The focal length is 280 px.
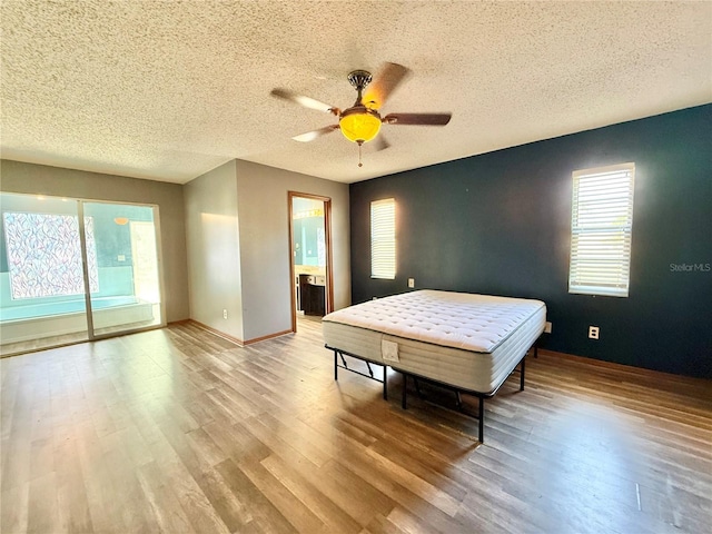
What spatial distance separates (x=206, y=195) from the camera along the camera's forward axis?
4473mm

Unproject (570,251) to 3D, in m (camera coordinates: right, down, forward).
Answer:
(2.41, -0.17, 3.18)

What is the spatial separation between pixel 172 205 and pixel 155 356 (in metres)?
2.84

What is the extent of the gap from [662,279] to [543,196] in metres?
1.36

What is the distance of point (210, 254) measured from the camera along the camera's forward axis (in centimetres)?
450

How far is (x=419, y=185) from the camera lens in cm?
439

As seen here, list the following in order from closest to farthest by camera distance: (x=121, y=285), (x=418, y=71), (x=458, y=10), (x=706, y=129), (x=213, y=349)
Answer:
(x=458, y=10) → (x=418, y=71) → (x=706, y=129) → (x=213, y=349) → (x=121, y=285)

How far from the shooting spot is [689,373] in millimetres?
2660

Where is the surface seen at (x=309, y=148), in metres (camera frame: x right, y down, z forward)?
(-0.55, -1.40, 3.34)

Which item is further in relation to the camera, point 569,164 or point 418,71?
point 569,164

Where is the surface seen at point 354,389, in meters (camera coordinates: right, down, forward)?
(-0.02, 1.15, 2.64)

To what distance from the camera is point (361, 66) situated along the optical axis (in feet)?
6.06

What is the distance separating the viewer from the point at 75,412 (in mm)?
2361

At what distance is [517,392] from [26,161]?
6465 mm

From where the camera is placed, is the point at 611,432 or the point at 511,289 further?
the point at 511,289

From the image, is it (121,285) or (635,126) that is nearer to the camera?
(635,126)

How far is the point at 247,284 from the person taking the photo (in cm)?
388

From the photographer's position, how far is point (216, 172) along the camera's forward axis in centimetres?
417

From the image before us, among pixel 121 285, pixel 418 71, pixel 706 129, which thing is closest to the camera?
pixel 418 71

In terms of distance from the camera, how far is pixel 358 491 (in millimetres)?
1527

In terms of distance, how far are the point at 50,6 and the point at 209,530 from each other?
101 inches

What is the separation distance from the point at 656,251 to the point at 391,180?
3336 millimetres

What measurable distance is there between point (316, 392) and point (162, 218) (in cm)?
437
